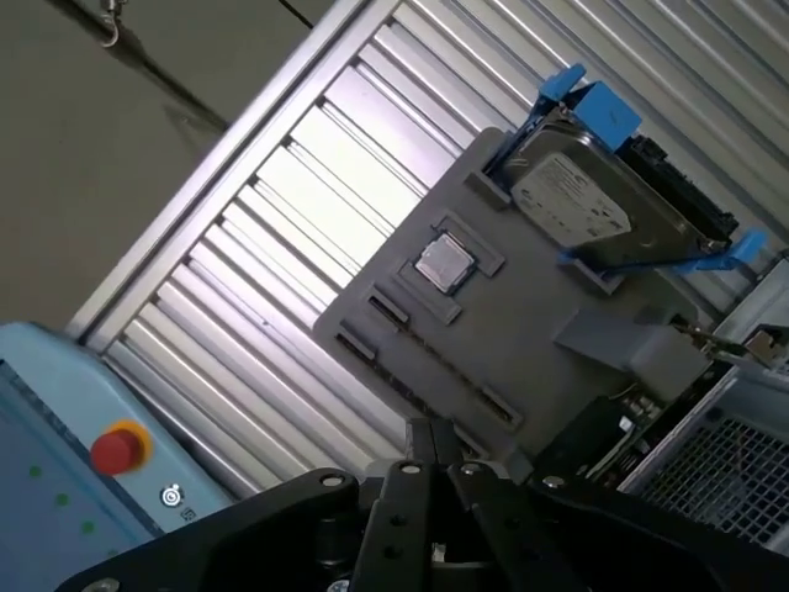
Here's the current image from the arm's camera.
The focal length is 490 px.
i wonder if the silver processor chip is wider than 9 centimetres
Return a boolean.
false
